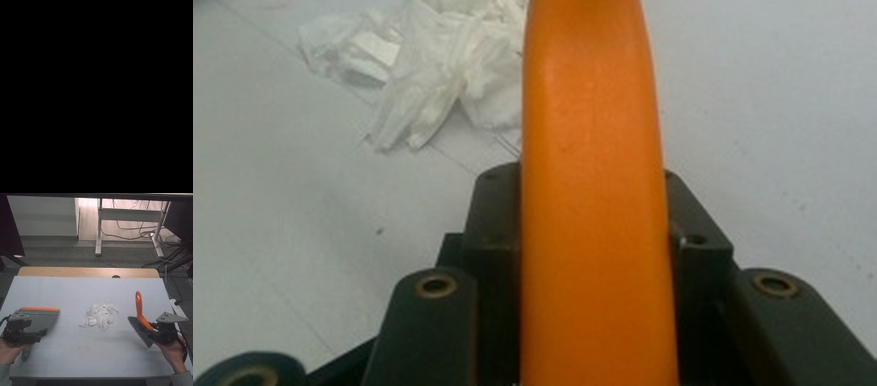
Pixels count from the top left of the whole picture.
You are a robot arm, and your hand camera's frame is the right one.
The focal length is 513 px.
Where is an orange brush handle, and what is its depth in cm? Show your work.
Location: (595, 130)
Edges: (520, 176), (663, 176)
Apparent size = 663 − 520 = 143 px
Physical size ≈ 2.3 cm
Depth = focal length × physical size / apparent size = 513 × 2.3 / 143 = 8.3 cm
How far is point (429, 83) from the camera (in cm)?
23.8
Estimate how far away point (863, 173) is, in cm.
21.9
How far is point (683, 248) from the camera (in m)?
0.075
